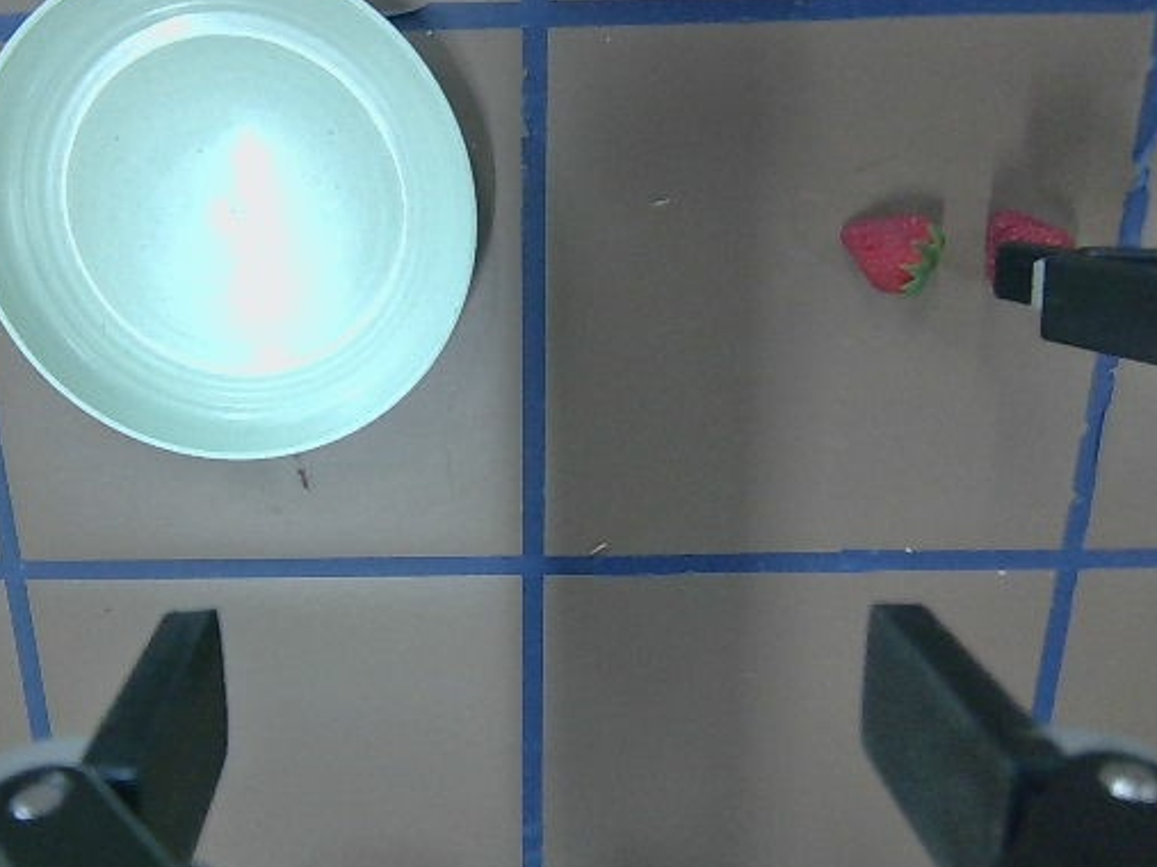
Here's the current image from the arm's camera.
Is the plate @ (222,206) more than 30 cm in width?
no
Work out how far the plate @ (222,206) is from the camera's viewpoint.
approx. 42.5 cm
